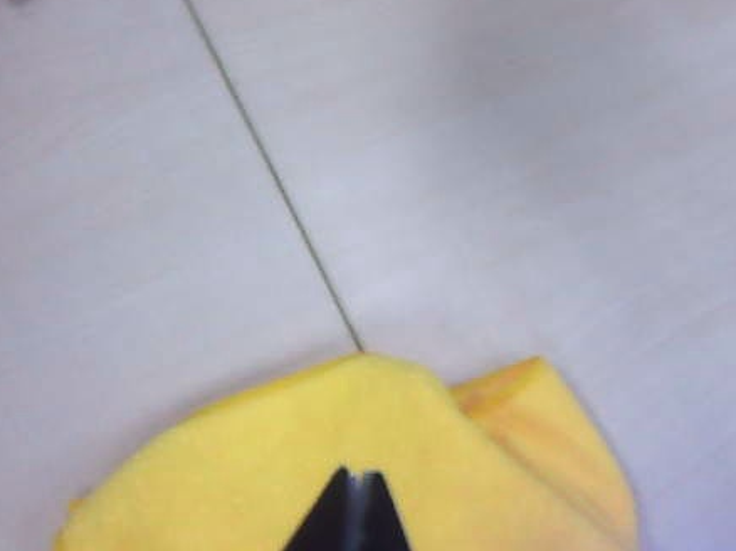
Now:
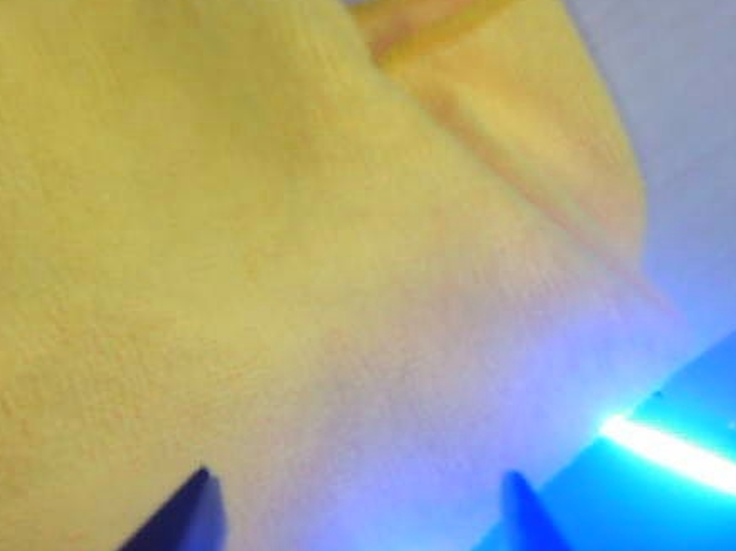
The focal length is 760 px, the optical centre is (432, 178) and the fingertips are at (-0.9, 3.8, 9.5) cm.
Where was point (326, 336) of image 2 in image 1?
out of view
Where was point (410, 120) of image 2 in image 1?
[485, 450]
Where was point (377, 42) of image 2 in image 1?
[463, 407]
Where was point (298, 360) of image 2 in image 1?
out of view
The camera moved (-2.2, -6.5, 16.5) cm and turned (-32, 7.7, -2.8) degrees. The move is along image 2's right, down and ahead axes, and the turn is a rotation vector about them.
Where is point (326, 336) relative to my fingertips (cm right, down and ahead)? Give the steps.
Match in image 1: out of view, so can't triangulate
Depth by eye ≈ 19.0 cm
Right of the camera = (x - centre x) × depth / focal length = (326 - 432) × 19.0 / 760 = -2.6 cm
Down from the camera = (y - centre y) × depth / focal length = (336 - 178) × 19.0 / 760 = 4.0 cm
From the fingertips = (right, down, depth) - fingertips = (-2.6, 4.0, 19.0) - (-0.9, 3.8, 9.5) = (-1.7, 0.2, 9.5) cm
Between the fingers? no
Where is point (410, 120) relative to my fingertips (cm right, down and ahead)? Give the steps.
Match in image 1: (485, 450)
Lens distortion: small
Without the rotation = (485, 450) rotated by (32, -7.7, 2.8) degrees = (378, 11)
Parallax in y = 11 - 120 = -109 px
Pixels from centre = 11 - 178 = -167 px
Depth = (focal length × move down - pixels from centre × move ahead) / parallax = (760 × (-6.5) - (-167) × 16.5) / (-109) = (-4940 - (-2755.5)) / (-109) = -2184.5 / (-109) = 20.0 cm
Right of the camera = (x - centre x) × depth / focal length = (410 - 432) × 20.0 / 760 = -0.6 cm
Down from the camera = (y - centre y) × depth / focal length = (120 - 178) × 20.0 / 760 = -1.5 cm
From the fingertips = (right, down, depth) - fingertips = (-0.6, -1.5, 20.0) - (-0.9, 3.8, 9.5) = (0.3, -5.3, 10.5) cm
Between the fingers? no
